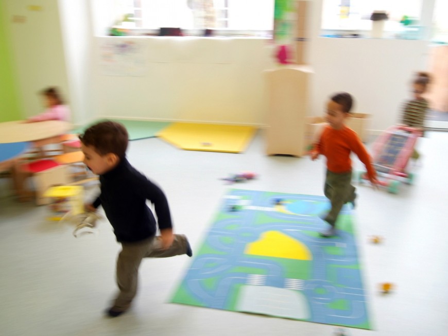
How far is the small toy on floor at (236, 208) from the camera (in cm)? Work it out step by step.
Edges: (228, 208), (241, 208)
Real span ≈ 9.3 cm
Span in pixels = 241 - 228 = 13 px
Focal length ≈ 410 px
Distance from the camera = focal length * real span / span in pixels = 410 * 9.3 / 13 = 293.3 cm
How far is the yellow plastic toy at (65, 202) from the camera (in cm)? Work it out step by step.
Edges: (42, 195), (83, 195)
Real span ≈ 28.6 cm
Span in pixels = 83 - 42 = 41 px
Distance from the camera = focal length * real span / span in pixels = 410 * 28.6 / 41 = 286.0 cm
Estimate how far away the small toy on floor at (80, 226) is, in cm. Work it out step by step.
Edges: (61, 218), (102, 218)
Real span ≈ 18.9 cm
Span in pixels = 102 - 61 = 41 px
Distance from the camera = focal length * real span / span in pixels = 410 * 18.9 / 41 = 189.0 cm
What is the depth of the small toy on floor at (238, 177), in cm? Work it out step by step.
Edges: (221, 180), (256, 175)
Real span ≈ 28.5 cm
Span in pixels = sqrt((256 - 221)^2 + (180 - 175)^2) = 35 px
Distance from the camera = focal length * real span / span in pixels = 410 * 28.5 / 35 = 333.9 cm
